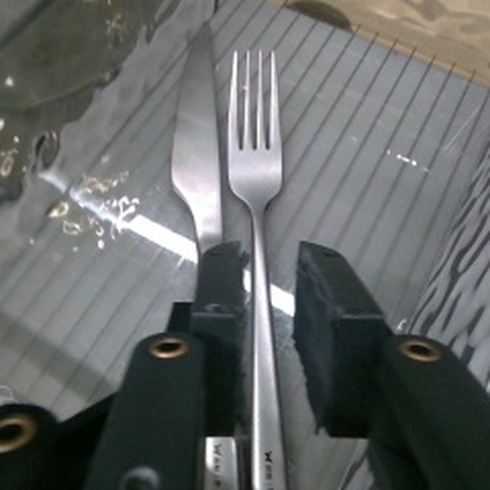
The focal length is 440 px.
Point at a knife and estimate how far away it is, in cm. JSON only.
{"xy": [197, 154], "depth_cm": 19.5}
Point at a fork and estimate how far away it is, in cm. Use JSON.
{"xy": [256, 174], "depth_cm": 19.1}
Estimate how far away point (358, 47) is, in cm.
22.2
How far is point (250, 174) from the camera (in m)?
0.191
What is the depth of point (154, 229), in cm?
18.4
